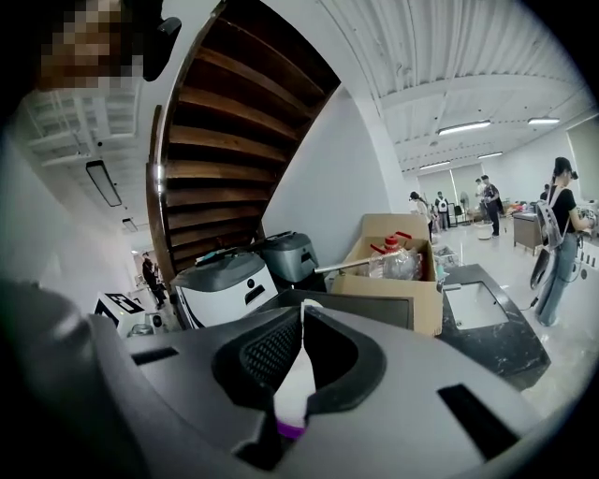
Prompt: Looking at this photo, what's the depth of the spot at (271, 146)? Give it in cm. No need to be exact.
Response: Around 133 cm.

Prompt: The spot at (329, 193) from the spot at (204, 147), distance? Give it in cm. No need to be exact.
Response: Estimated: 120 cm.

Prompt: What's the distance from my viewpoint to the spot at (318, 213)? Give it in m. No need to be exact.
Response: 1.55 m, roughly.

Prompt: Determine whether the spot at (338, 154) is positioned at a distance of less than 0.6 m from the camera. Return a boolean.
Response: False

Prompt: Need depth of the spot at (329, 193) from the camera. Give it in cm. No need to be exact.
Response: That's 142 cm.

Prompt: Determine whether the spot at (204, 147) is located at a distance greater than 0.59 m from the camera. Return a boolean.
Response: True

